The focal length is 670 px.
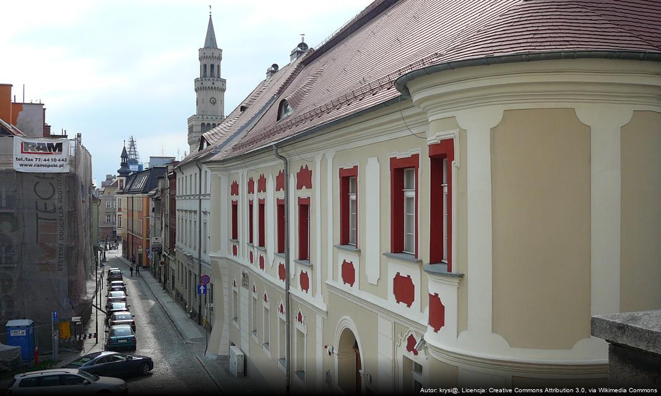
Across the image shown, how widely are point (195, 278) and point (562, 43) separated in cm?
3581

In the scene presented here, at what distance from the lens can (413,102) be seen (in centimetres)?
937

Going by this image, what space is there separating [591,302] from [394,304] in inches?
155

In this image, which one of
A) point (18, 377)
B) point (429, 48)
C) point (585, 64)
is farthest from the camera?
point (18, 377)

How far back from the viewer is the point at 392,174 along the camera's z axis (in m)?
11.5

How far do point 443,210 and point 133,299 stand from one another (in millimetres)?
43387

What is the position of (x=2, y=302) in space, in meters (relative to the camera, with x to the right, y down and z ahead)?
(-14.12, 4.48, 28.70)

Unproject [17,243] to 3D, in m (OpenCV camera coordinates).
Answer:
(-13.72, 1.99, 29.27)

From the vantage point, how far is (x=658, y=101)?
328 inches

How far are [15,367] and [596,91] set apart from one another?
25019mm

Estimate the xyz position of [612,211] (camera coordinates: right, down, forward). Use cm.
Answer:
(348, 17, 823)

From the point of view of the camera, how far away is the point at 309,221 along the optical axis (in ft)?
55.2

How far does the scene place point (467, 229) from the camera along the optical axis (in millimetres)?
8461

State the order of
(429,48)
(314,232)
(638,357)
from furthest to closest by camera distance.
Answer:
1. (314,232)
2. (429,48)
3. (638,357)

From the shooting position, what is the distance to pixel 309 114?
16.8m

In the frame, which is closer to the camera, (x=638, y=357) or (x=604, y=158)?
(x=638, y=357)

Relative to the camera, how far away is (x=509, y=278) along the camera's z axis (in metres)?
8.19

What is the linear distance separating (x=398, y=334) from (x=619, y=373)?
684 cm

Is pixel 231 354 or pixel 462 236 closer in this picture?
pixel 462 236

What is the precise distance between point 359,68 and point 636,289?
9.51 meters

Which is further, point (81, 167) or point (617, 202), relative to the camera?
point (81, 167)

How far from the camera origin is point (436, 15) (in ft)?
47.5

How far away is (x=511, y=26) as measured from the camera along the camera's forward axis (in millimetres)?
8711
